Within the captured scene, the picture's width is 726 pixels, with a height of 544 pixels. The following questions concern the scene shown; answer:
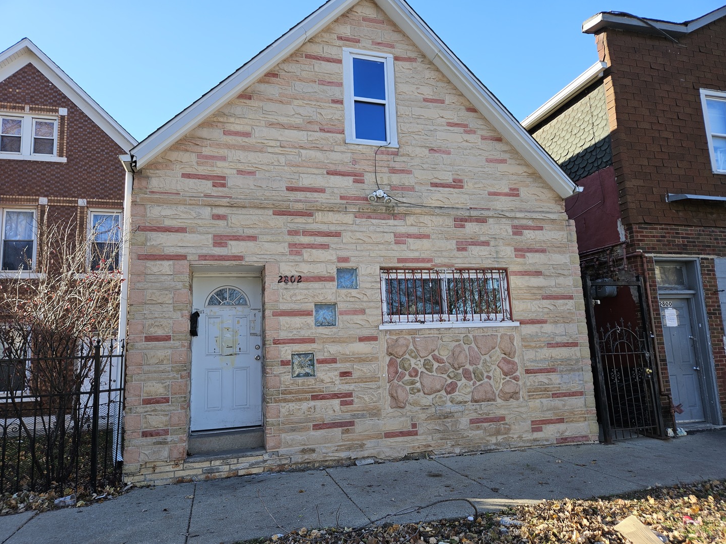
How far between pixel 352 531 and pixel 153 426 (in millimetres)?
2977

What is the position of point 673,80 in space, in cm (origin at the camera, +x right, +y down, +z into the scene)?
(600, -370, 950)

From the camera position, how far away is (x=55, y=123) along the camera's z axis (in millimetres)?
12416

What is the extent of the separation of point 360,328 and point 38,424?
665cm

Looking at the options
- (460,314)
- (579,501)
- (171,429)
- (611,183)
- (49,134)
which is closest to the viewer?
(579,501)

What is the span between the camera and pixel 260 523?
4677mm

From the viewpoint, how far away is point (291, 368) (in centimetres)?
663

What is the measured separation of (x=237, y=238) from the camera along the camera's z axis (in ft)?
22.1

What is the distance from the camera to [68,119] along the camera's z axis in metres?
12.4

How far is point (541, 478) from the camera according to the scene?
19.3 feet

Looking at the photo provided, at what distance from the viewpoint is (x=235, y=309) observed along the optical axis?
283 inches

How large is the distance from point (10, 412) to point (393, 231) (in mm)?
8432

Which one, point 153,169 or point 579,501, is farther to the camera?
point 153,169

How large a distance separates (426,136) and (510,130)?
1.41 metres

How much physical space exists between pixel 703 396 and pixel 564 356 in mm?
3208

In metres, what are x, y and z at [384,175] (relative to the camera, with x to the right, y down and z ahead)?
(0.33, -1.49, 7.55)

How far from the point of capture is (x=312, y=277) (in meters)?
6.92

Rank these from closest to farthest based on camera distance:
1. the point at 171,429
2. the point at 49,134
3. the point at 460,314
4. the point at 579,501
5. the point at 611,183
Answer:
the point at 579,501 → the point at 171,429 → the point at 460,314 → the point at 611,183 → the point at 49,134

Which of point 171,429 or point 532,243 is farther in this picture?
point 532,243

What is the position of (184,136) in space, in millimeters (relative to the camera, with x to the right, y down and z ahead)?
(-2465, -1870, 6788)

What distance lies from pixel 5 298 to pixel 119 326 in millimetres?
2930

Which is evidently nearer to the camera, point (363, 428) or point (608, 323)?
point (363, 428)

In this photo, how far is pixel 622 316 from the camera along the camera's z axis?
8843 millimetres
